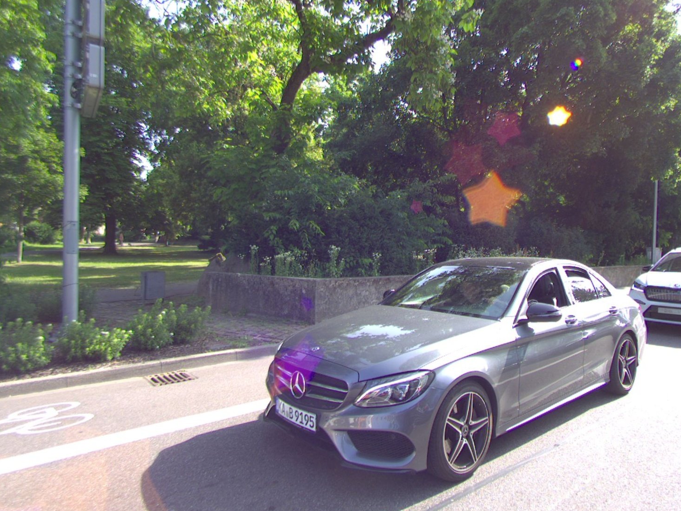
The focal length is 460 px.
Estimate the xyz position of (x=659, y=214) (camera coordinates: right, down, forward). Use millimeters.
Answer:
(15028, -1869, 21214)

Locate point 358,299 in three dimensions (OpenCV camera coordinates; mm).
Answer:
(361, 826, 9015)

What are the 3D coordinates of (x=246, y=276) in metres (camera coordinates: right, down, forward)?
(-1.81, 0.39, 9.02)

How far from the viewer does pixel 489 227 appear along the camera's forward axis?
1406 centimetres

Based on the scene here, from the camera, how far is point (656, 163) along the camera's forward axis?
16.3m

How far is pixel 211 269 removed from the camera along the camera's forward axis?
34.4 feet

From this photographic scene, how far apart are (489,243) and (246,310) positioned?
8187 millimetres

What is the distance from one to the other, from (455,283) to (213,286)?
5.59 m

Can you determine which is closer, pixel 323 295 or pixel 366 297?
pixel 323 295

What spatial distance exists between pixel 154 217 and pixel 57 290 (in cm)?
2475

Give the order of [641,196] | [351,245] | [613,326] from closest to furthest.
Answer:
[613,326] < [351,245] < [641,196]

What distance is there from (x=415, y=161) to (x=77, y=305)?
14669mm

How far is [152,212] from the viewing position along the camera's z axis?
33149 millimetres

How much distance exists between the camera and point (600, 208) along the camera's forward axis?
19342 mm

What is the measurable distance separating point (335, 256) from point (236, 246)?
2257 mm

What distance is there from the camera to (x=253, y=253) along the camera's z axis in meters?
9.31

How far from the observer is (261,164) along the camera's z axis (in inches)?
482

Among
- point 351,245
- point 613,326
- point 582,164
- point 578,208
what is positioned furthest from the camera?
point 582,164

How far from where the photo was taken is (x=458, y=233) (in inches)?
536

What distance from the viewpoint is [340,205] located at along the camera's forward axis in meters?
11.2

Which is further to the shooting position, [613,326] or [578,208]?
[578,208]

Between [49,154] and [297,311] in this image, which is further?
[49,154]

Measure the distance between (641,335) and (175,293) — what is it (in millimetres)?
9891
